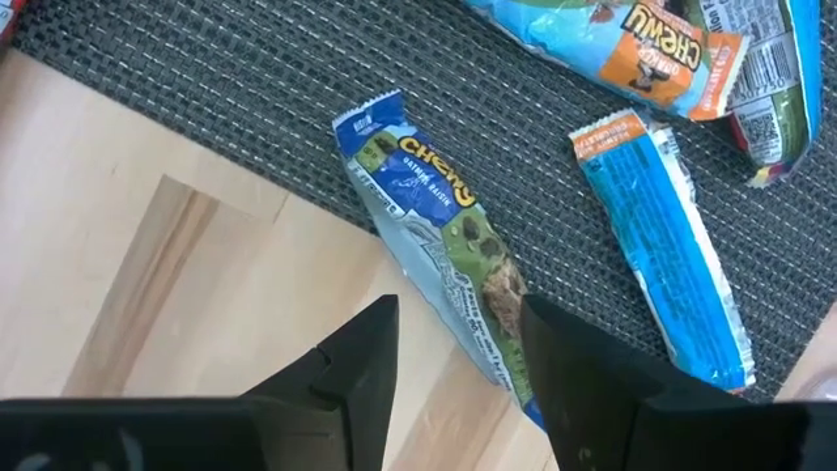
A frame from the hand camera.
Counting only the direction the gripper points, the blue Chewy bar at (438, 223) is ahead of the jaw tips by 4.0cm.
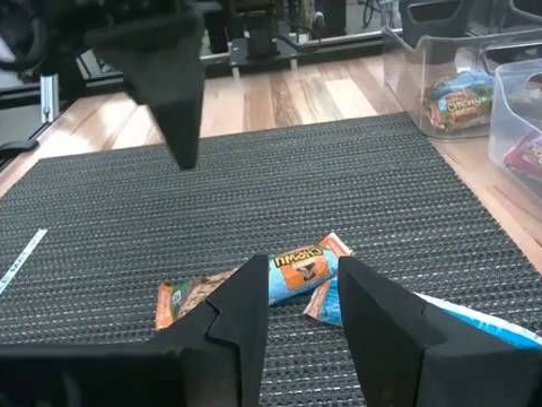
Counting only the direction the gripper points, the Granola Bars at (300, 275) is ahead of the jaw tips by 11.6cm.
